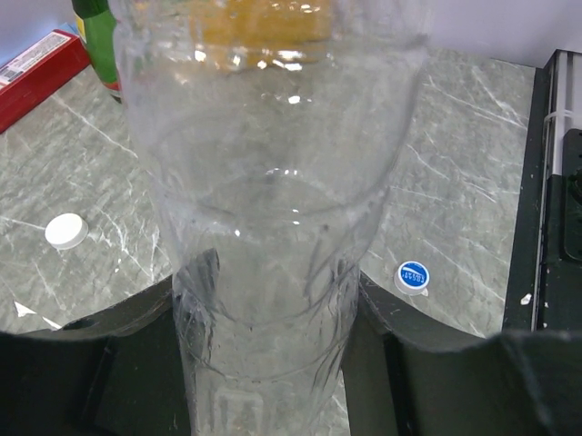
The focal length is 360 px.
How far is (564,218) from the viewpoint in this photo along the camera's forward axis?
0.374 meters

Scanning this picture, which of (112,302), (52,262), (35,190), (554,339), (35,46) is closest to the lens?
(554,339)

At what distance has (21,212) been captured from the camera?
0.403 m

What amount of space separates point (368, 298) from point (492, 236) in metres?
0.332

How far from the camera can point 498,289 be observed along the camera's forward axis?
33.9 centimetres

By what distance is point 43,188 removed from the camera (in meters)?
0.422

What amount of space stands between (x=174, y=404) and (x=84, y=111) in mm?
521

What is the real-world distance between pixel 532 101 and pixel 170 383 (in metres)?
0.584

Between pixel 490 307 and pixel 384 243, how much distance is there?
0.372 feet

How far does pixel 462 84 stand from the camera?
512mm

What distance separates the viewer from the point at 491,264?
0.353 meters

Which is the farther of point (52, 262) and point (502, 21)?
point (502, 21)

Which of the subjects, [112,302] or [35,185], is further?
[35,185]

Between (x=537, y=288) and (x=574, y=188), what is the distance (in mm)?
135

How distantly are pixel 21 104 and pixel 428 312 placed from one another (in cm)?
57.9

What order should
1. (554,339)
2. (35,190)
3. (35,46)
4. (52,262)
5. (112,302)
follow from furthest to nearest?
(35,46) → (35,190) → (52,262) → (112,302) → (554,339)

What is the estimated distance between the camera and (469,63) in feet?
1.778

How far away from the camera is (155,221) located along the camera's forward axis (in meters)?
0.392

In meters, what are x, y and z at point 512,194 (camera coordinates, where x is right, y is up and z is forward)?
(0.253, 0.029, 0.401)

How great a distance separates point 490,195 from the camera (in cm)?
40.1

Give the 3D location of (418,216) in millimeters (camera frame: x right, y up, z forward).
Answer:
(140, 4, 387)

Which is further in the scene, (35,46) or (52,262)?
(35,46)

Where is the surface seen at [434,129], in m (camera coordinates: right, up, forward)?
(0.188, 0.119, 0.462)
